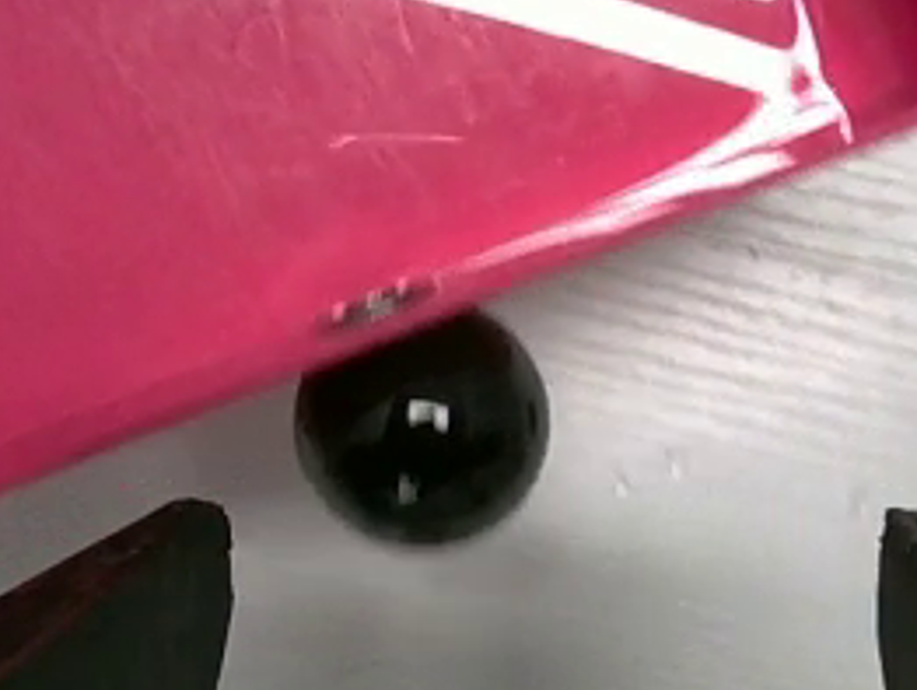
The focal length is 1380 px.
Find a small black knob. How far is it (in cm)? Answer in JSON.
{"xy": [418, 432], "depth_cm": 15.8}
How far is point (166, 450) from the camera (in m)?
0.241
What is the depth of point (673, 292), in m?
0.251
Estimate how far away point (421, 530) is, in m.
0.164
